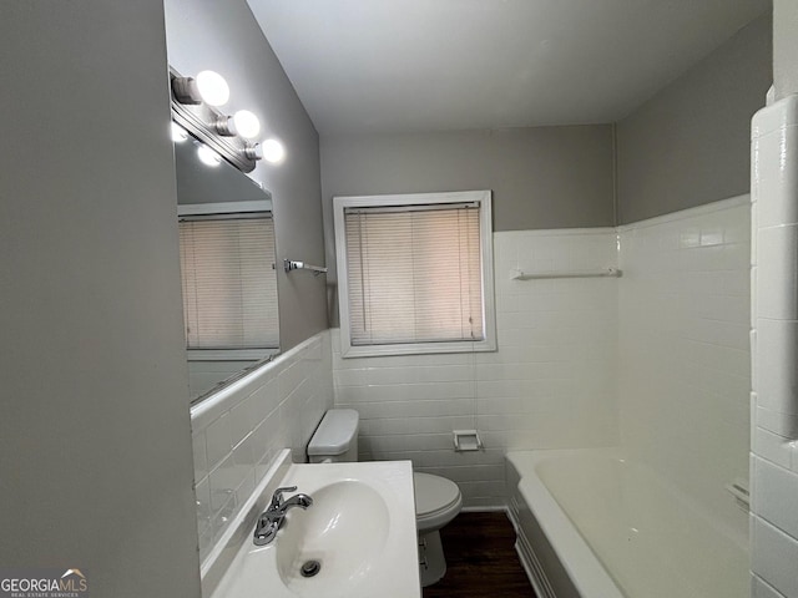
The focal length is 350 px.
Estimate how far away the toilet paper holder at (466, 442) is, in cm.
225.6
